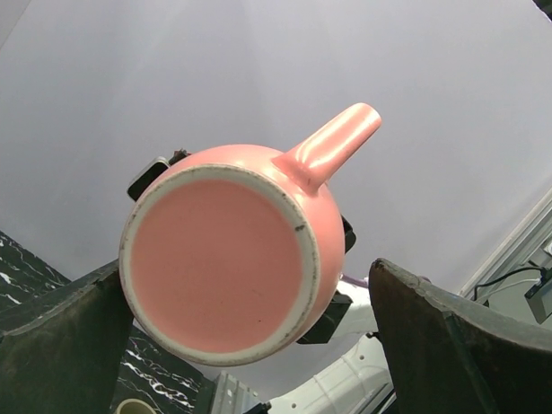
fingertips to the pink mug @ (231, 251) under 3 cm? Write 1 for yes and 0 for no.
0
